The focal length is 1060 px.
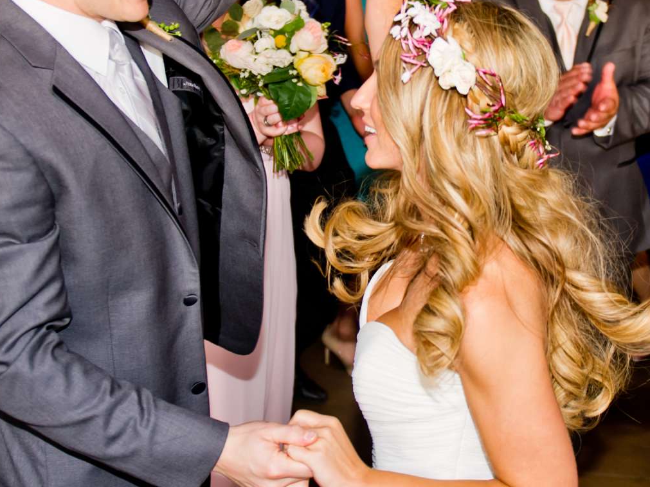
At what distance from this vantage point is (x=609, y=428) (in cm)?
396

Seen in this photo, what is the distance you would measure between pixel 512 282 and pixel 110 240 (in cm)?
62

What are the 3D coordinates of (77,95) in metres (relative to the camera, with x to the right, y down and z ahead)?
(-0.37, -0.22, 1.63)

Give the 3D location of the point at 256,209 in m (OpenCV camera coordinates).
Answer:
(-0.12, -0.06, 1.97)

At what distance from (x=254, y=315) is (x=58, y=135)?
2.01 feet

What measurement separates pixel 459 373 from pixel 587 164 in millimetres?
1771

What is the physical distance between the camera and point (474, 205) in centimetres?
169

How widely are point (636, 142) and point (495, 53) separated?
235 cm

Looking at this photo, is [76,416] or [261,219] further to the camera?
[261,219]

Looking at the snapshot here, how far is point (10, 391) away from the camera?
5.21 ft

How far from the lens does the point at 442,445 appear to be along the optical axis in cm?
171

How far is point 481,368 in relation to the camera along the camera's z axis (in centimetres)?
157

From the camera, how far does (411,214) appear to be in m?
1.78

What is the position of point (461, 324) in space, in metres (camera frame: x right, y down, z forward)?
(0.20, 0.12, 1.58)

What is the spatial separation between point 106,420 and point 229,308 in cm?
49

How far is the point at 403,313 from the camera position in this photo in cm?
171

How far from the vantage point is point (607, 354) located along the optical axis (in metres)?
1.87

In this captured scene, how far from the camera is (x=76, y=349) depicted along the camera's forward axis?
1732 mm

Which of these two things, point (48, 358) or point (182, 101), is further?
point (182, 101)

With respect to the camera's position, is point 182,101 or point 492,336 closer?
point 492,336

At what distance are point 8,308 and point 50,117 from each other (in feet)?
0.91
